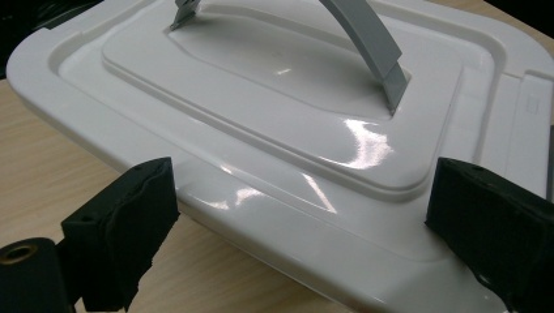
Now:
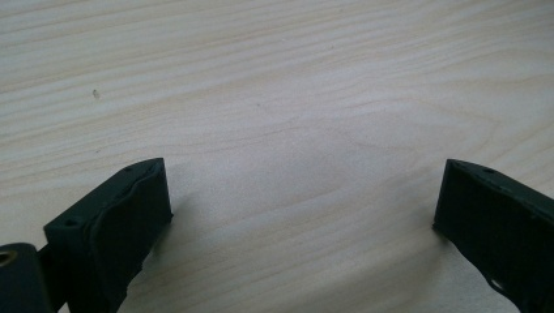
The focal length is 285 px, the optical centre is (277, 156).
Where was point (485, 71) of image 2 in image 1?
out of view
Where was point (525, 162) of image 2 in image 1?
out of view
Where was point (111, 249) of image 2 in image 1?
on the gripper
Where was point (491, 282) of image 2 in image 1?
on the gripper
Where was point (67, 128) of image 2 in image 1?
out of view
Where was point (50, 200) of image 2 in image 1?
out of view
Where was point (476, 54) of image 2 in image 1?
out of view
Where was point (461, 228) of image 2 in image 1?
on the gripper
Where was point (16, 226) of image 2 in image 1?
out of view
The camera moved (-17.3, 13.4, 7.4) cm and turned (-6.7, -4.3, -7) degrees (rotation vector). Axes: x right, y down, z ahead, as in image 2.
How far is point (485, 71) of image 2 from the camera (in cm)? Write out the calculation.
Same point in image 1: out of view, so can't triangulate
Depth by eye ≈ 12.6 cm
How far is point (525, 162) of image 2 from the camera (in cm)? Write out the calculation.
Same point in image 1: out of view, so can't triangulate
Depth by eye ≈ 10.6 cm
